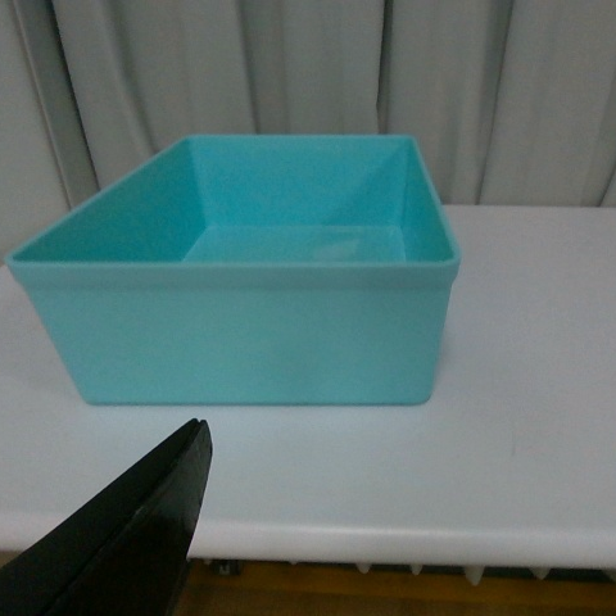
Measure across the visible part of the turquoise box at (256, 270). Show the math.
Actual size ≈ 24.0 cm
Edge pixels: (12, 270), (457, 270)
Size in pixels = 457 - 12 = 445 px
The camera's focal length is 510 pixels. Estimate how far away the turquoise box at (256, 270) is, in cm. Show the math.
Distance = focal length * actual size / size in pixels = 510 * 24.0 / 445 = 27.5 cm
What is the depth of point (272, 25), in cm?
54.0
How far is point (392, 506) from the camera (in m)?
0.27
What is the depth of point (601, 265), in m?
0.55
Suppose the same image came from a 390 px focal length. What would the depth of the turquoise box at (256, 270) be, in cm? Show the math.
Distance = focal length * actual size / size in pixels = 390 * 24.0 / 445 = 21.0 cm
